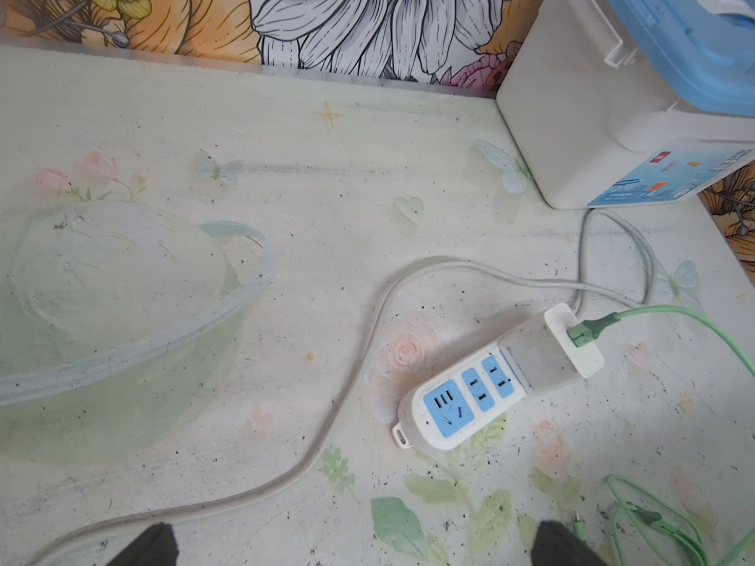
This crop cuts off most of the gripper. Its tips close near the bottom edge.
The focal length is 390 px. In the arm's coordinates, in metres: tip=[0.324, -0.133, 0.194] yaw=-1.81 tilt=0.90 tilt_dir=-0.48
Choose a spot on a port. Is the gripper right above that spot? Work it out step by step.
Port: at (472, 379)
Where the gripper would land: (278, 519)
Gap right in the image ~ 0.151 m
Gap up in the image ~ 0.100 m
Image right, in the arm's axes = (cos(yaw), sin(yaw)) = (cos(-1.81), sin(-1.81)) = (-0.237, -0.972)
Image up, in the arm's axes = (-sin(yaw), cos(yaw)) = (0.972, -0.237)
Move = gap right * image right + gap up * image up = 0.151 * (-0.237, -0.972) + 0.100 * (0.972, -0.237) = (0.061, -0.170) m
Goal = tip + move = (0.324, -0.133) + (0.061, -0.170) = (0.385, -0.303) m
Length of the move = sqrt(0.061**2 + (-0.170)**2) = 0.181 m
Lined up (within 0.02 m)? 0.181 >= 0.02, so no
